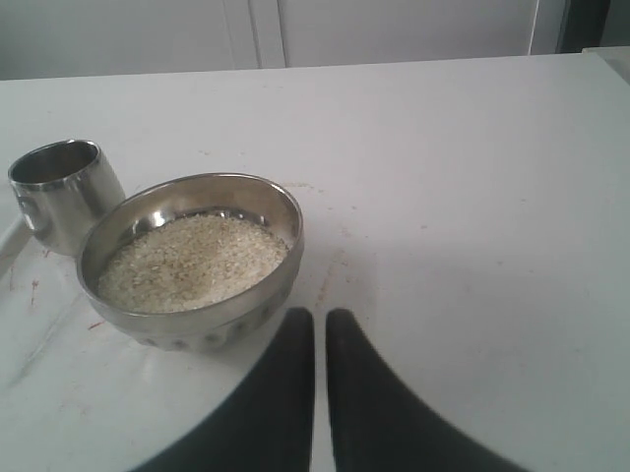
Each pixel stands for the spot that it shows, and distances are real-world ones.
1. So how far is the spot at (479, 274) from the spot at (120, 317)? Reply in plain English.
Straight-line distance, the spot at (479, 274) to the spot at (120, 317): 23.8 cm.
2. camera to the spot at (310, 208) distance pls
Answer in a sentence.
Seen from the camera, the spot at (310, 208) lies at a depth of 42.9 cm.
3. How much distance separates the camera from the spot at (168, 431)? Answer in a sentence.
The camera sees the spot at (168, 431) at a depth of 27.5 cm.
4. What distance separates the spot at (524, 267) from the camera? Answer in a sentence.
The distance from the camera to the spot at (524, 267) comes out to 35.0 cm.
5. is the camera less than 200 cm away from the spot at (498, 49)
yes
